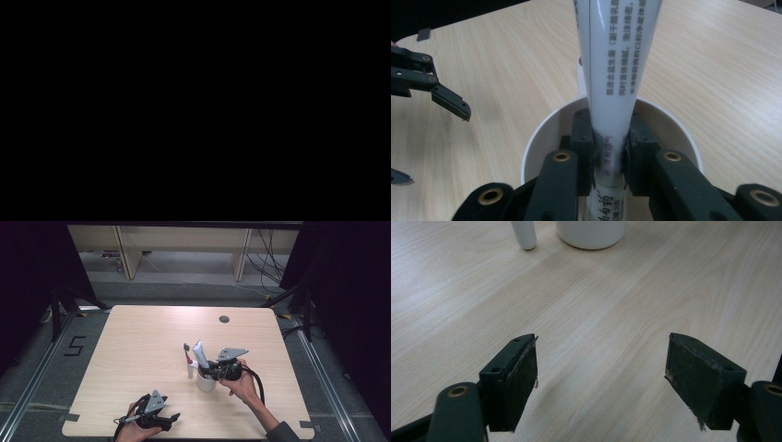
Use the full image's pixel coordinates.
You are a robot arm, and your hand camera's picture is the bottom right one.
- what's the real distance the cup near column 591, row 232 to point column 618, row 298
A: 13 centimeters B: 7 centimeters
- B
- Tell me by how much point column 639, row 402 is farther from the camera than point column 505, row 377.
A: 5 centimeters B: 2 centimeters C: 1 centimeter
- A
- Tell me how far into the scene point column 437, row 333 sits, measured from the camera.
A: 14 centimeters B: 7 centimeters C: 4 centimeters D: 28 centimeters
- A
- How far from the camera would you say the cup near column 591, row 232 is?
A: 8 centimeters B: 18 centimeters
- B
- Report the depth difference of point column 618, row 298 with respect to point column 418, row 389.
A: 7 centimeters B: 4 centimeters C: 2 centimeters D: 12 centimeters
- B
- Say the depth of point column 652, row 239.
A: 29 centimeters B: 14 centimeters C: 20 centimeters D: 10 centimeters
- C
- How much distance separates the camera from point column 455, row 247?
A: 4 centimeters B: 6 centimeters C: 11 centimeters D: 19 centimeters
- D
